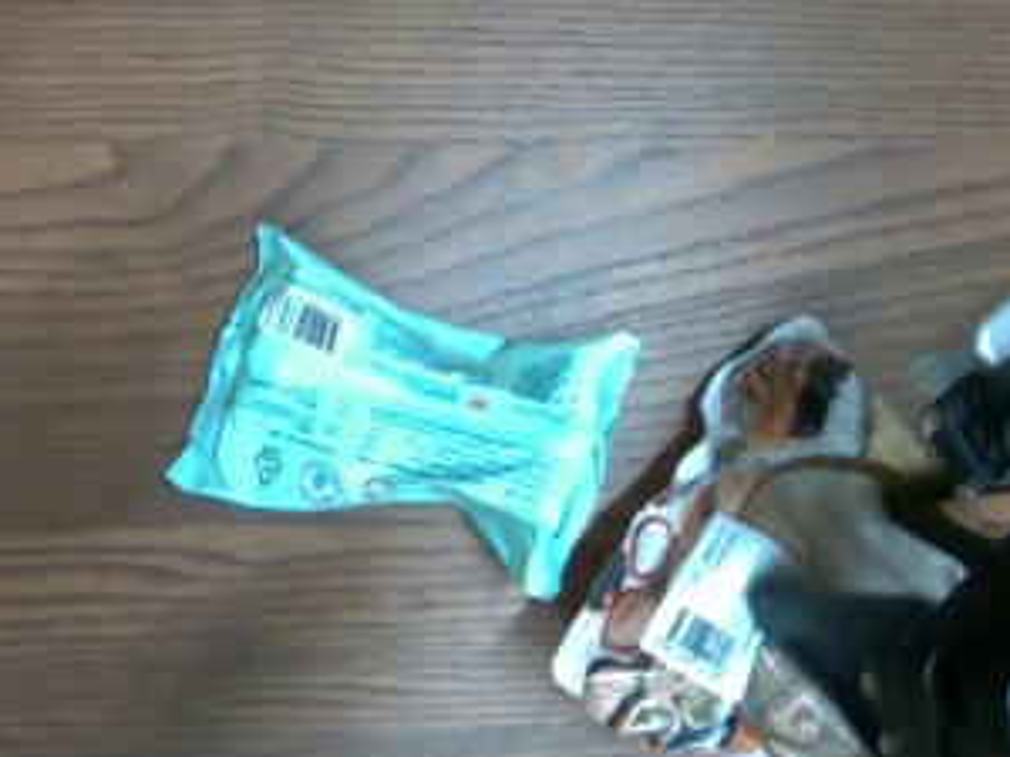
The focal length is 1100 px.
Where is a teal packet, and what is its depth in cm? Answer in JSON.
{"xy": [375, 408], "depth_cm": 32.8}
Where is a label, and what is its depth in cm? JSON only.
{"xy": [701, 640], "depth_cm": 33.9}
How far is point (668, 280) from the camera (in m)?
0.38
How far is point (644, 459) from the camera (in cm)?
37.1
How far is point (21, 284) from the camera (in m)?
0.34
